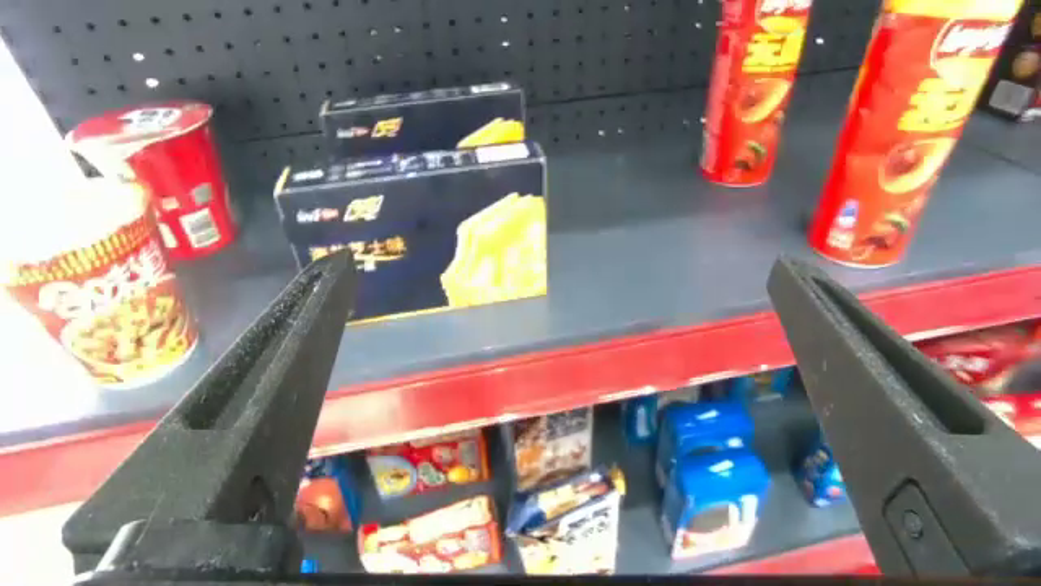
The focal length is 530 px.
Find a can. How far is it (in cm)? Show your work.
Position in the image: (937, 39)
Edges: (851, 99), (955, 142)
Size in the image = √((955 - 851)² + (142 - 99)²) = 113 px
Physical size ≈ 6.8 cm
Depth = focal length · physical size / size in the image = 530 · 6.8 / 113 = 31.9 cm
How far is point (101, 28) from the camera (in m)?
0.46
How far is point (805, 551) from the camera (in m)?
0.64
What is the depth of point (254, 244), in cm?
47.0
